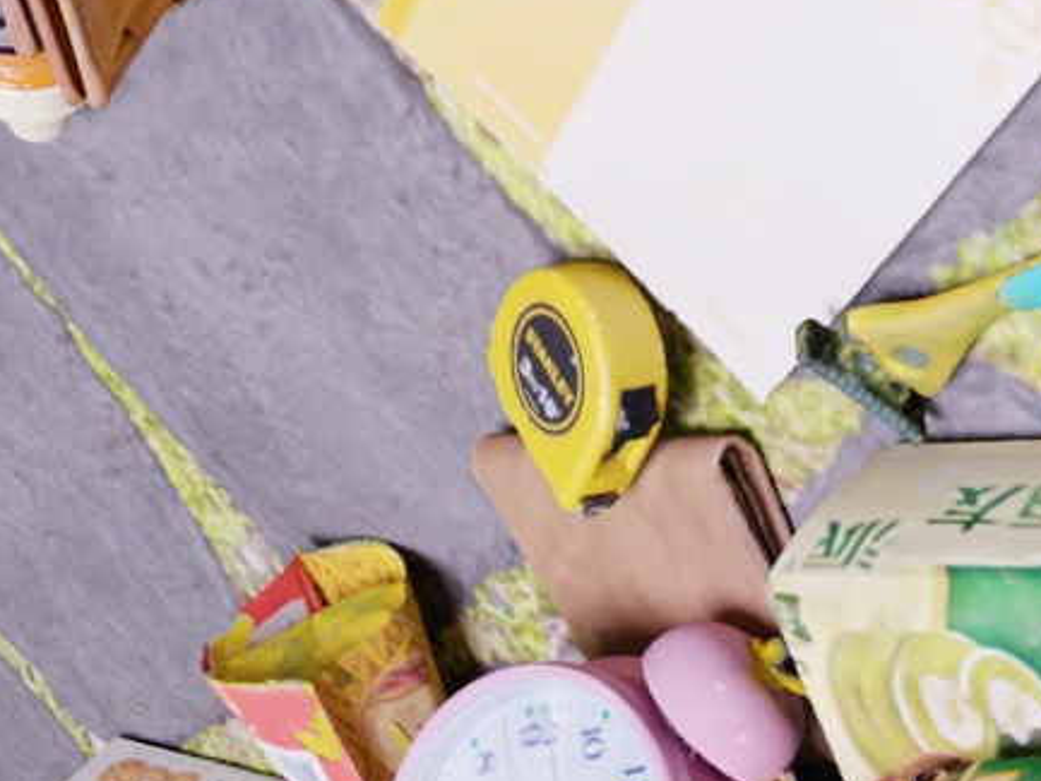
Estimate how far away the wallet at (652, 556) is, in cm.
64.6
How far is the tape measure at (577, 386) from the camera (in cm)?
59.1
